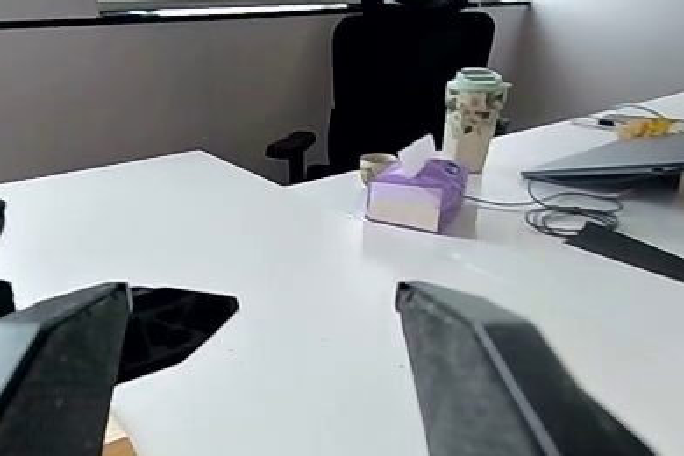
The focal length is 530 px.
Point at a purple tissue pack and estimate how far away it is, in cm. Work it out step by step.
Pixel: (423, 200)
Opposite edges: (371, 183), (462, 200)
Span in the image = sqrt((462 - 371)^2 + (200 - 183)^2) = 93 px
Actual span: about 11.7 cm
Distance from the camera = focal length * actual span / span in the image = 530 * 11.7 / 93 = 66.7 cm
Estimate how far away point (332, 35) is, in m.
1.78
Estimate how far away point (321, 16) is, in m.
1.74
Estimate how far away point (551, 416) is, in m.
0.06
